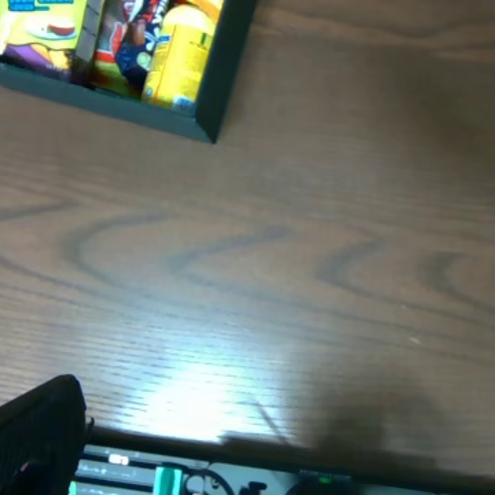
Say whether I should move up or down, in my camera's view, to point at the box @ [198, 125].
That's a move up.
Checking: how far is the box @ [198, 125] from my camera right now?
Maybe 35.2 centimetres.
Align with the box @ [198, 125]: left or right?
It's left for the box @ [198, 125].
